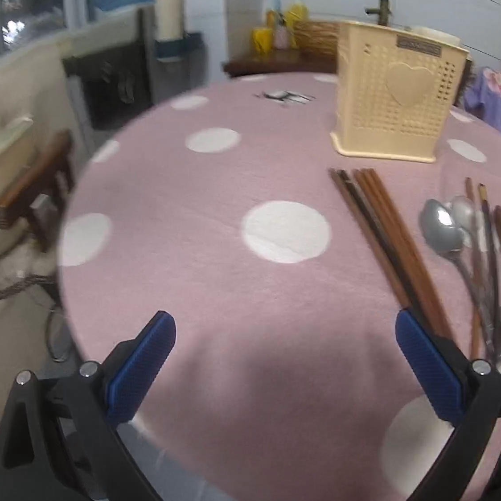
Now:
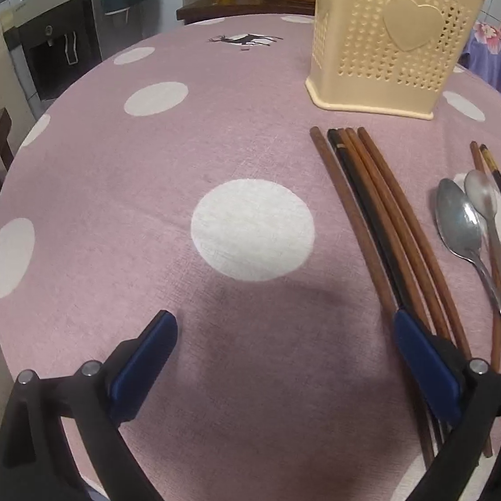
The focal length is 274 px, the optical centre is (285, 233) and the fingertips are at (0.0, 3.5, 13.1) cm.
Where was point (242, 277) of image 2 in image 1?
[277, 259]
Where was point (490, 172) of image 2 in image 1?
[479, 200]
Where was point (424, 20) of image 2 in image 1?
[417, 80]
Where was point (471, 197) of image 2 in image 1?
[456, 216]
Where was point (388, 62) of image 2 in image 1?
[392, 116]
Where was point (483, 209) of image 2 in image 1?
[468, 226]
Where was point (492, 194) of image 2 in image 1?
[477, 215]
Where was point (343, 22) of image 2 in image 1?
[355, 87]
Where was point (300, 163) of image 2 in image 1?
[323, 193]
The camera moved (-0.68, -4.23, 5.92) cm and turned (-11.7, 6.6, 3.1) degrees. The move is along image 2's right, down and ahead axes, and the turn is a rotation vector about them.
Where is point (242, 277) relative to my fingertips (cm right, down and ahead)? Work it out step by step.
Match in image 1: (277, 259)
Lens distortion: small
Corrected for the turn = (277, 259) rotated by (11.7, -6.6, -3.1) degrees = (245, 204)
Shift in y = 204 - 277 = -73 px
Pixels from centre = 204 - 233 = -29 px
Depth = (focal length × move down - pixels from centre × move ahead) / shift = (274 × (-4.23) - (-29) × 5.92) / (-73) = (-1159.02 - (-171.68)) / (-73) = -987.34 / (-73) = 13.5 cm
Right of the camera = (x - centre x) × depth / focal length = (242 - 285) × 13.5 / 274 = -2.1 cm
Down from the camera = (y - centre y) × depth / focal length = (277 - 233) × 13.5 / 274 = 2.2 cm
From the fingertips = (right, down, depth) - fingertips = (-2.1, 2.2, 13.5) - (0.0, 3.5, 13.1) = (-2.1, -1.3, 0.4) cm
Would closing now pinch that exact spot? maybe
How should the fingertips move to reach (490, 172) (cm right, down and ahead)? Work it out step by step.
Match in image 1: (479, 200)
Lens distortion: too large to triangulate
Estimated depth ≈ 20.8 cm
Right of the camera ≈ 20.1 cm
Down from the camera ≈ -5.9 cm
From the fingertips = (right, down, depth) - fingertips = (20.1, -5.9, 20.8) - (0.0, 3.5, 13.1) = (20.1, -9.4, 7.7) cm
Would closing now pinch that exact spot? no
